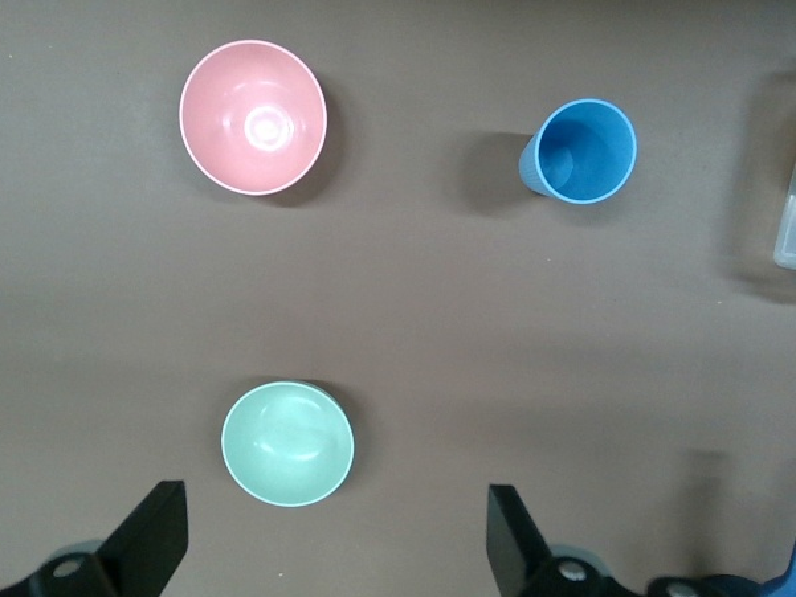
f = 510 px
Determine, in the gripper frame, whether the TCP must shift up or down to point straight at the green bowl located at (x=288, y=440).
It's down in the gripper's frame.
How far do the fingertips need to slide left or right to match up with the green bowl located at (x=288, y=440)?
Approximately 8.3 cm left.
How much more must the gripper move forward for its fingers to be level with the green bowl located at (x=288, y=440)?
About 39.4 cm.
